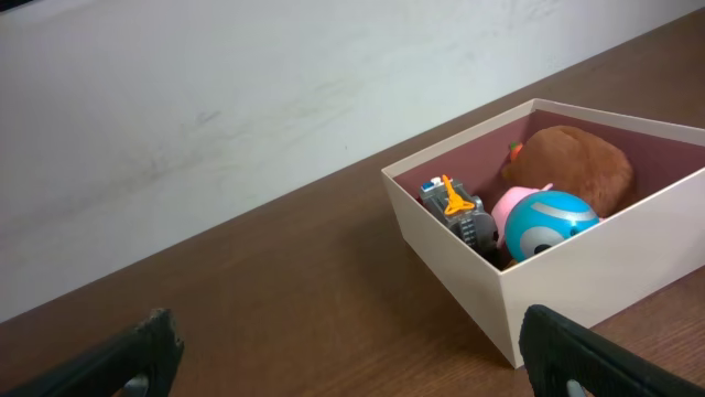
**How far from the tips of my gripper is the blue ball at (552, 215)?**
The straight-line distance between the gripper tips and the blue ball at (552, 215) is 201 mm.

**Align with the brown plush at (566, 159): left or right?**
Relative to the end effector, the brown plush at (566, 159) falls on the right.

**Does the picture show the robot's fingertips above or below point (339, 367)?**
The robot's fingertips appear above point (339, 367) in the picture.

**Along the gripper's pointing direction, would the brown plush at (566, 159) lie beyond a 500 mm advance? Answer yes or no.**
no

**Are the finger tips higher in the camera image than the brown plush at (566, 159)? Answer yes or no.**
No.

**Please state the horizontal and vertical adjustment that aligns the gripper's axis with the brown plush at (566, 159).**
The alignment correction needed for the brown plush at (566, 159) in the end effector's frame is 181 mm right and 30 mm down.

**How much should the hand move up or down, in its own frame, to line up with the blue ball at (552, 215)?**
The TCP, moving up or down in gripper coordinates to center on the blue ball at (552, 215), needs to go 44 mm down.

